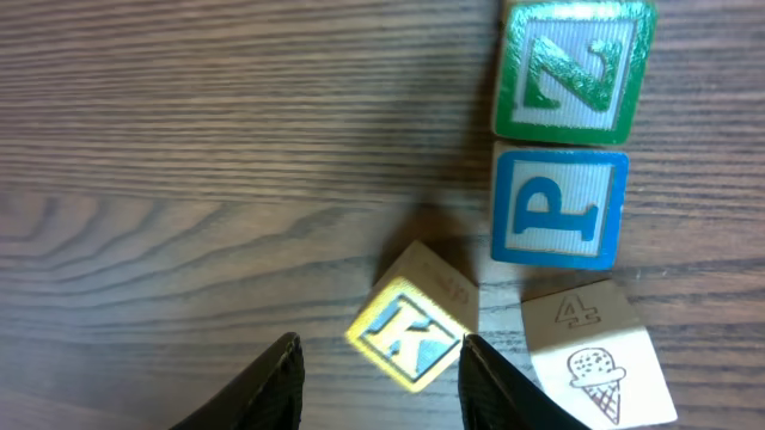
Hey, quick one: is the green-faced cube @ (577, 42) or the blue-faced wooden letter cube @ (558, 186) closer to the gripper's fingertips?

blue-faced wooden letter cube

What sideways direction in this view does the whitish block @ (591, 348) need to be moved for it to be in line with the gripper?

left

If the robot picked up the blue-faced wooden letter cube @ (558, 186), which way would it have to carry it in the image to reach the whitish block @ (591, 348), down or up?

down

